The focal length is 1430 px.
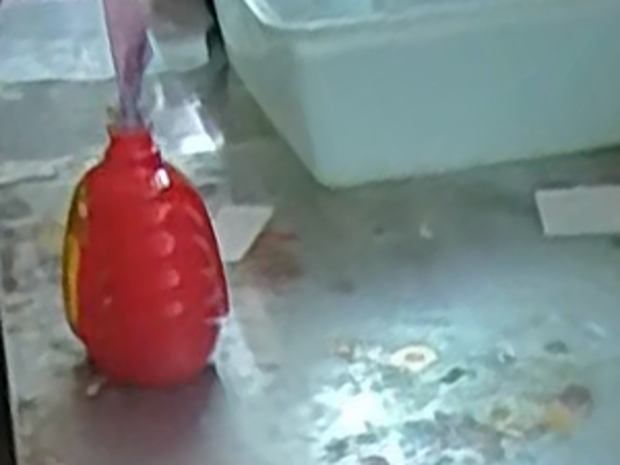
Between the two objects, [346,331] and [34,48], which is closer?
[346,331]

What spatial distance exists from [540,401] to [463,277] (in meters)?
0.172

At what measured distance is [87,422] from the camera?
84.8 centimetres

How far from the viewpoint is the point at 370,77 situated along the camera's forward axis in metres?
1.090

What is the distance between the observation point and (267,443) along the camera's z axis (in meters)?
0.815

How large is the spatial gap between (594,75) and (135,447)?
52.0 centimetres

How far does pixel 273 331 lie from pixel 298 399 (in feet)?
0.326

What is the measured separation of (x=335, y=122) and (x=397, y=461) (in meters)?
0.392

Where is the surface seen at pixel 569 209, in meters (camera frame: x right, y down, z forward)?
(0.195, -0.017, 1.069)

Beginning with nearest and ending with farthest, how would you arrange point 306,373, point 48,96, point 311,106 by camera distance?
point 306,373
point 311,106
point 48,96

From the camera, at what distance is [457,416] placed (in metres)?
0.825

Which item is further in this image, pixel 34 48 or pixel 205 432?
pixel 34 48

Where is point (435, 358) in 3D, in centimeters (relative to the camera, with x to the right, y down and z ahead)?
(7.8, 7.9, 89.1)

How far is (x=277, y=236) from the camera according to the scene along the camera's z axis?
107.0 cm

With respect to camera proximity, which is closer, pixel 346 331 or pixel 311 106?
pixel 346 331

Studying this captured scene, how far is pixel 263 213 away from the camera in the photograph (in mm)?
1114

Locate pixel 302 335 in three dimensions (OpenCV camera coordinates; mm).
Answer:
(-5, 68, 939)

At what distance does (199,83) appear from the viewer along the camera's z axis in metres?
1.441

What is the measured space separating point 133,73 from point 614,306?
0.352 meters

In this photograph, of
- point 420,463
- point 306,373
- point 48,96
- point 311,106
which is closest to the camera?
point 420,463

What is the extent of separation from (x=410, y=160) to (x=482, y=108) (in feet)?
0.236

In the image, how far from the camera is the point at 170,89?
1414mm

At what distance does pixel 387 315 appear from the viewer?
944 millimetres
